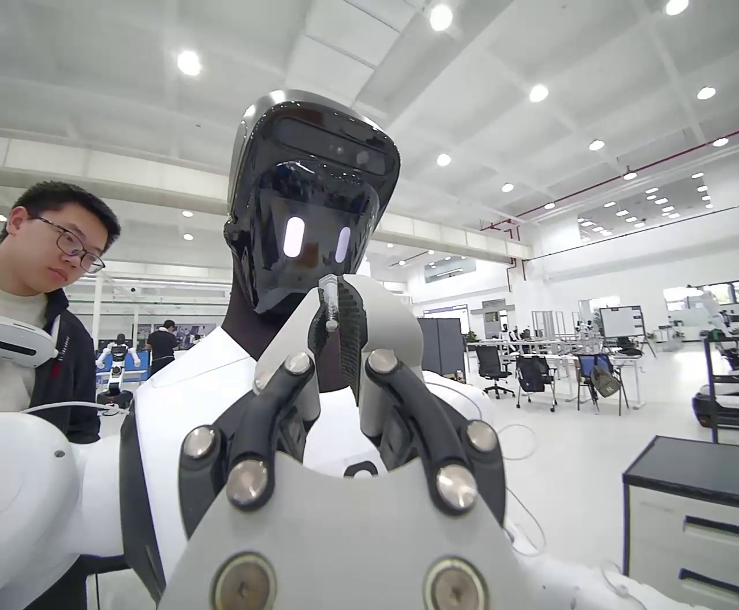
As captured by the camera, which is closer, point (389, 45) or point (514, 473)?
point (514, 473)

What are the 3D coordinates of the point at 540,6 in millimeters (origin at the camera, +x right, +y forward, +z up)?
(1976, 2613, 3095)

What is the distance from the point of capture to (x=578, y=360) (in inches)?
118.96

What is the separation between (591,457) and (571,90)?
4455 mm

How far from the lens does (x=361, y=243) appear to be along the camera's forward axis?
300mm

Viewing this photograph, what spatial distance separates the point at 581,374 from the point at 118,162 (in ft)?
21.312

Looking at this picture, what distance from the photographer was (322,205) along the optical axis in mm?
260

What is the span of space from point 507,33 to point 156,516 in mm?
4574

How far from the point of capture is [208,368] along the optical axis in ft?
0.813

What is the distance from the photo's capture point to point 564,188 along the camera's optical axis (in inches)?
212.42

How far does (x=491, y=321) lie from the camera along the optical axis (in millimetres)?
5936

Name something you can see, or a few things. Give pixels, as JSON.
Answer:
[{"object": "small metal bolt", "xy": [331, 303]}]

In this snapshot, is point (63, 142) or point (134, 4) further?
point (63, 142)

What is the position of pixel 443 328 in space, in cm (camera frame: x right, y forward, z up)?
(127.5, 410.6, -49.9)

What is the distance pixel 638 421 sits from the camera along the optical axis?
2.661 m

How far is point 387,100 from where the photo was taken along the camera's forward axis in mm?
3807

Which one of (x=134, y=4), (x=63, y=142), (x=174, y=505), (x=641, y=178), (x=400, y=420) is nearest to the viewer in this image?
(x=400, y=420)

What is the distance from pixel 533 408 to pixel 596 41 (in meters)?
4.510
